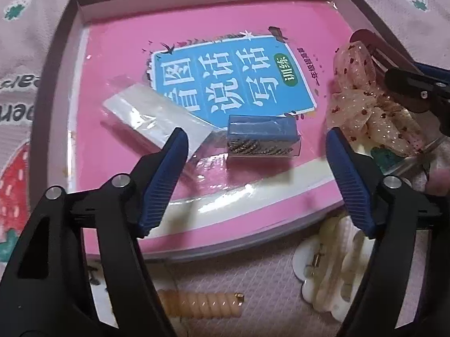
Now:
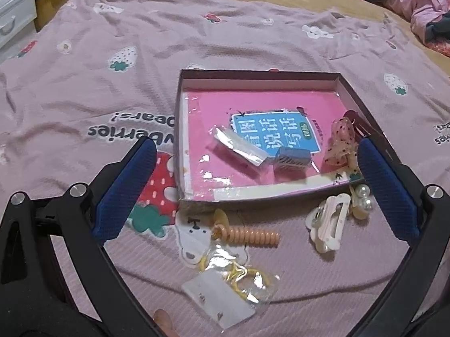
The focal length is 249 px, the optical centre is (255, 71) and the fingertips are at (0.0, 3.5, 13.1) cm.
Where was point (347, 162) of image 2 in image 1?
[368, 131]
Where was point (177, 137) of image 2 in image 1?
[47, 111]
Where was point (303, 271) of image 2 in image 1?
out of view
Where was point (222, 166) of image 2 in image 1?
[127, 160]
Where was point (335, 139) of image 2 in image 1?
[343, 84]
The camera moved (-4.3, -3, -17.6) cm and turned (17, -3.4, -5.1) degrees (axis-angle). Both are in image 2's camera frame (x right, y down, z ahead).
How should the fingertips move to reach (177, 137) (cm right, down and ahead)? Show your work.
Same point in image 1: (47, 111)
Lens distortion: too large to triangulate
Depth by eye ~ 29.3 cm
Right of the camera ~ -9.7 cm
Down from the camera ~ 8.3 cm
From the fingertips = (right, down, depth) - fingertips = (-9.7, 8.3, 29.3) - (0.0, 3.5, 13.1) = (-9.7, 4.8, 16.2) cm
Between the fingers? no
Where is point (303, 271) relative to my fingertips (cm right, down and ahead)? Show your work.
Same point in image 1: out of view, so can't triangulate
Depth by eye ~ 19.8 cm
Right of the camera ~ 5.2 cm
Down from the camera ~ 21.5 cm
From the fingertips = (right, down, depth) - fingertips = (5.2, 21.5, 19.8) - (0.0, 3.5, 13.1) = (5.2, 18.0, 6.7) cm
Between the fingers? no
